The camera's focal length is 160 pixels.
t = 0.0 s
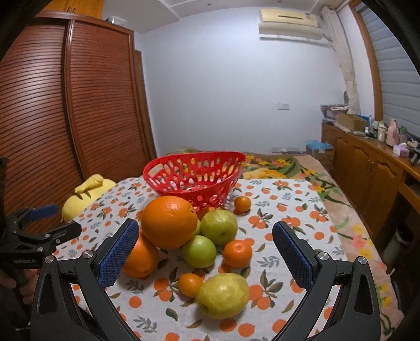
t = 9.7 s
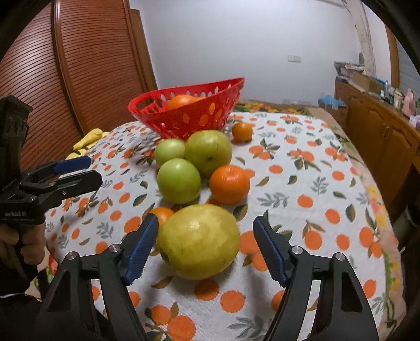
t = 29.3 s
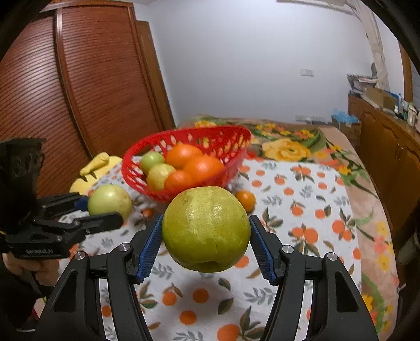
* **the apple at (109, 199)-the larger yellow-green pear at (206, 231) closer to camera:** the larger yellow-green pear
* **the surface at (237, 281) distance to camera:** 6.6 inches
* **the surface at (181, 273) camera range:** 7.5 inches
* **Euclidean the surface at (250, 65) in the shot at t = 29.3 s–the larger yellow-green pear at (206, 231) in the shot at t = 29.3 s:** 82.6 inches
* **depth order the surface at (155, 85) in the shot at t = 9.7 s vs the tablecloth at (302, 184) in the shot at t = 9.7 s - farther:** the surface at (155, 85) in the shot at t = 9.7 s
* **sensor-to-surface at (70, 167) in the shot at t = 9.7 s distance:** 6.5 inches
